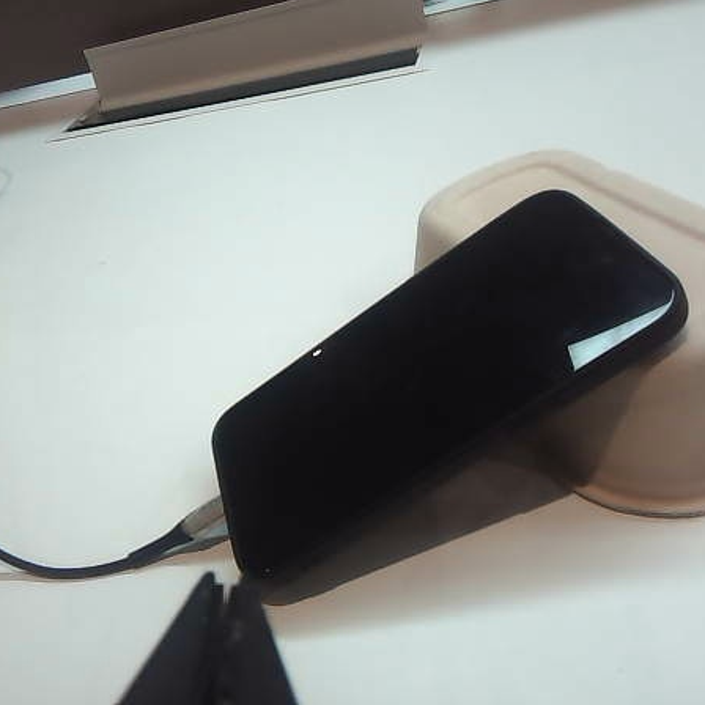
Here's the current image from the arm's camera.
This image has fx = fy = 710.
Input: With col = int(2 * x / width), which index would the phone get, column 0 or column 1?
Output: column 1
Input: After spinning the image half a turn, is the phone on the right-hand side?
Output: no
